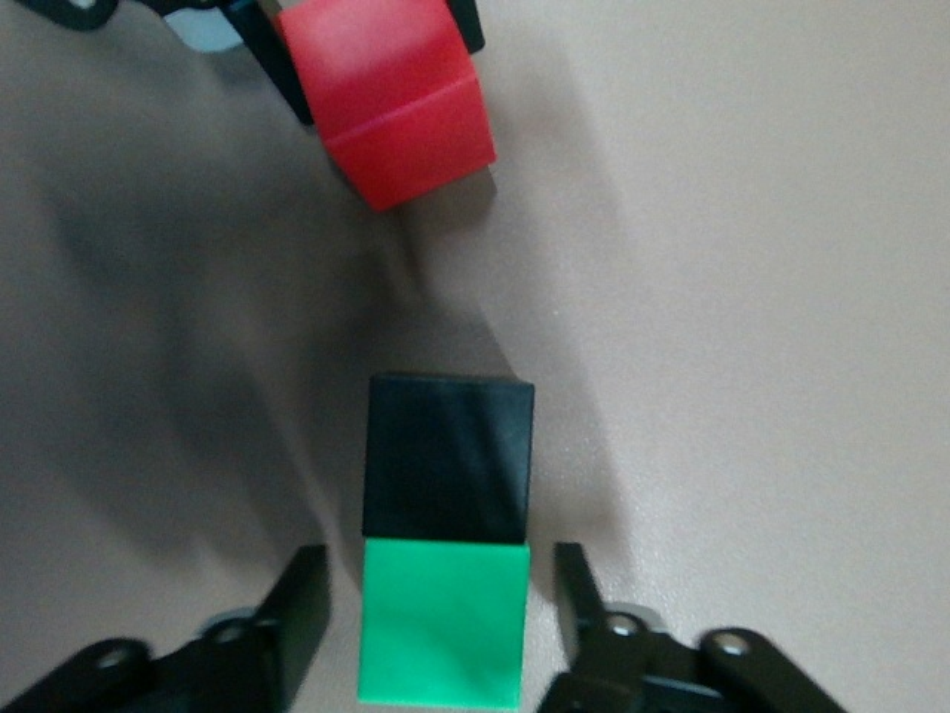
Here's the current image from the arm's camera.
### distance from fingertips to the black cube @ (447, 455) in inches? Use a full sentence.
The gap between the jaw tips and the black cube @ (447, 455) is about 2.5 inches.

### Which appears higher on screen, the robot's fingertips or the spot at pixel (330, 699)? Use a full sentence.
In the image, the robot's fingertips appear higher than the spot at pixel (330, 699).

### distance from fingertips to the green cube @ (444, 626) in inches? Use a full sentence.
The gap between the jaw tips and the green cube @ (444, 626) is about 2.0 inches.

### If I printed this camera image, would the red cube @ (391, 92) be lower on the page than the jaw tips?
No.

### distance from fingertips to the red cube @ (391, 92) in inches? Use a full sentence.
The gap between the jaw tips and the red cube @ (391, 92) is about 4.9 inches.

